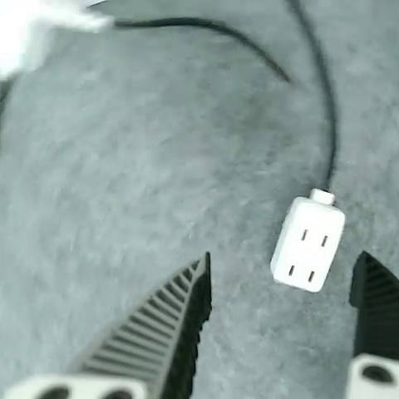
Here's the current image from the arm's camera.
Does the white outlet socket at 308,243 measure less than 5 centimetres from side to side? Reply YES or NO. Answer: YES
how long is the thing, the white outlet socket at 308,243
I need it in cm. Answer: 5.3 centimetres
